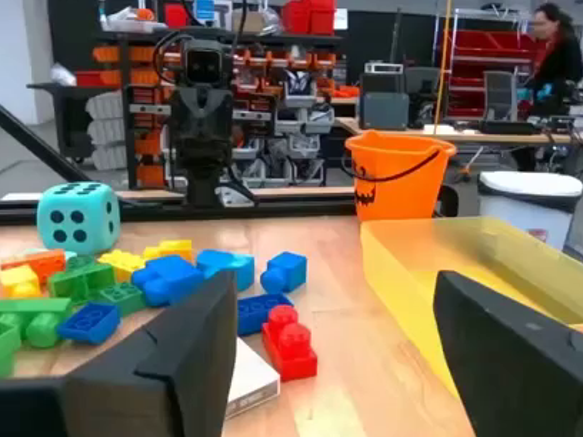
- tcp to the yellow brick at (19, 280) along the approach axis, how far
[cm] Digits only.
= 30.3
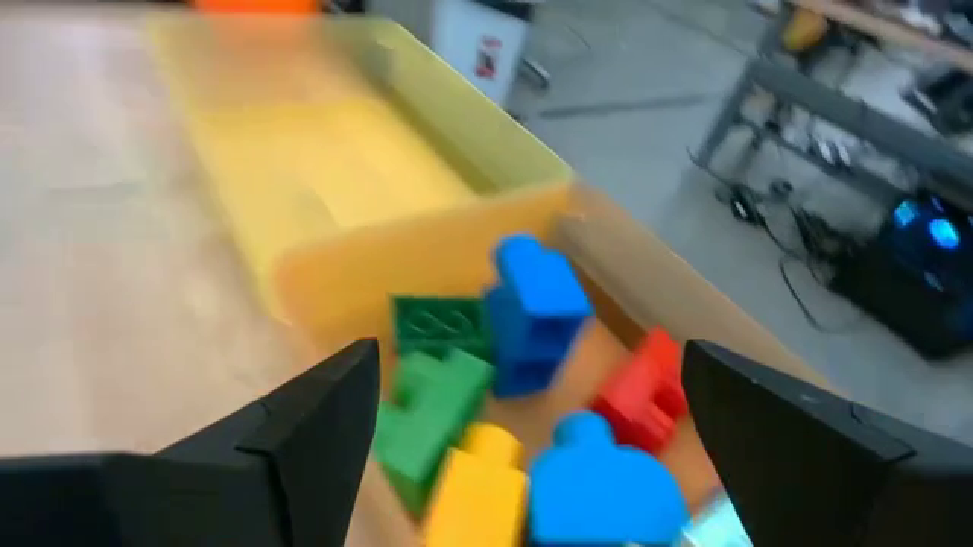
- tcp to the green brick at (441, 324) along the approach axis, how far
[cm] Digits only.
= 13.5
